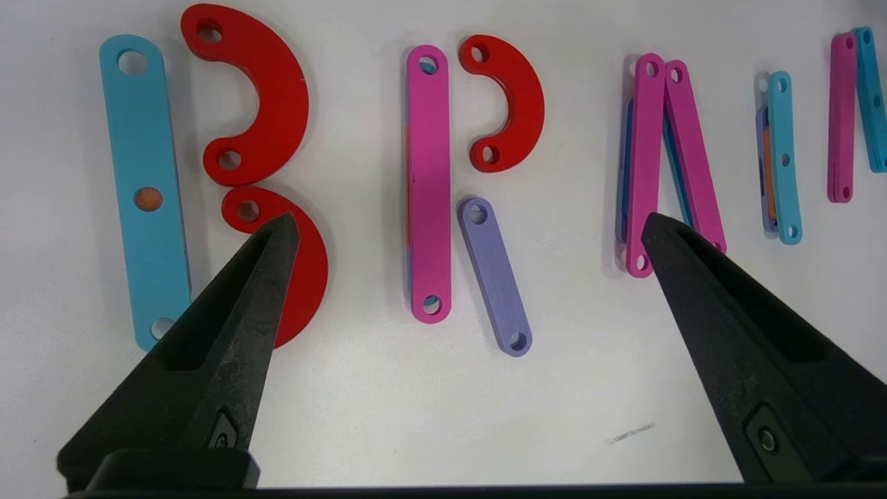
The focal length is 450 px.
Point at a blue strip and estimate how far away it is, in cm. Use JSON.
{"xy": [136, 104], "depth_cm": 16.5}
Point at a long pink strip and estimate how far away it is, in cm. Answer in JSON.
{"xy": [648, 82], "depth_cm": 25.8}
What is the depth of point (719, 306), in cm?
8.7
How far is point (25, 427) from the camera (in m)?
0.167
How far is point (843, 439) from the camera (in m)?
0.064
